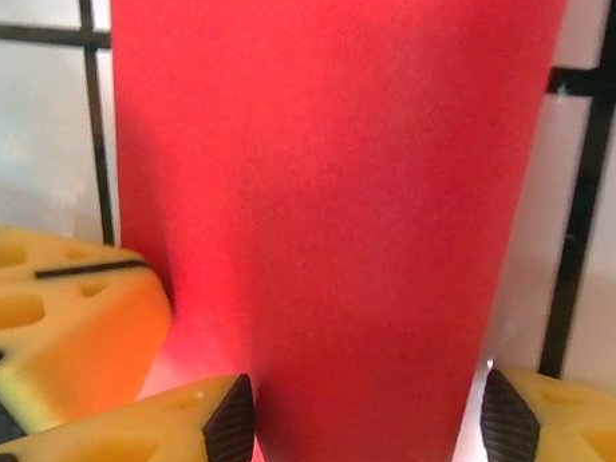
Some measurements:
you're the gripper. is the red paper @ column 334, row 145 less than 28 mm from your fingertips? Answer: No.
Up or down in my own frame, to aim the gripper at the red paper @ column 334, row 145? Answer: Up.
